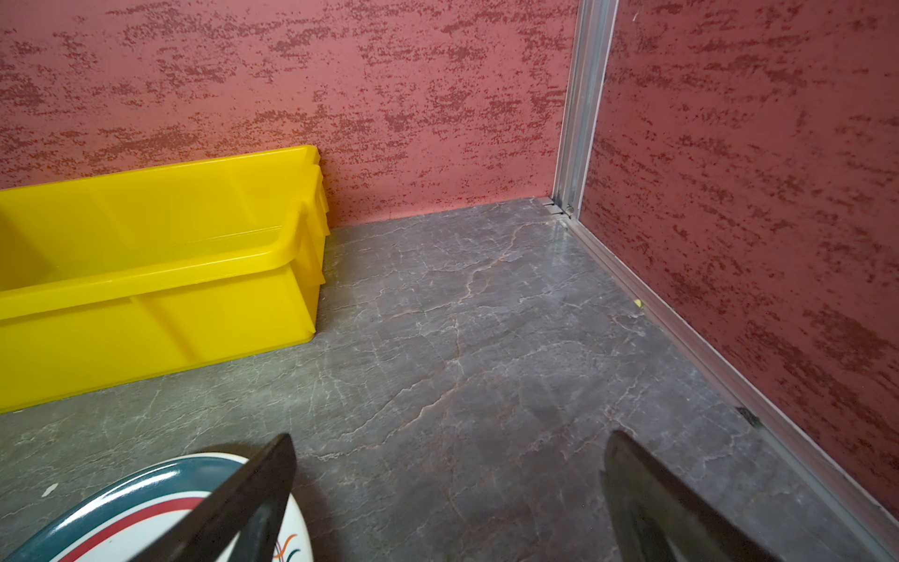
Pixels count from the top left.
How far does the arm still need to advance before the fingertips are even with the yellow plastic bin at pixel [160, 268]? 12.4cm
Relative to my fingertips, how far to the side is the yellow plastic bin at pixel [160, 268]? Left 18.9cm
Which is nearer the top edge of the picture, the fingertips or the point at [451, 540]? The fingertips
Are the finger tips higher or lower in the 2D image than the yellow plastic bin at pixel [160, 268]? Lower
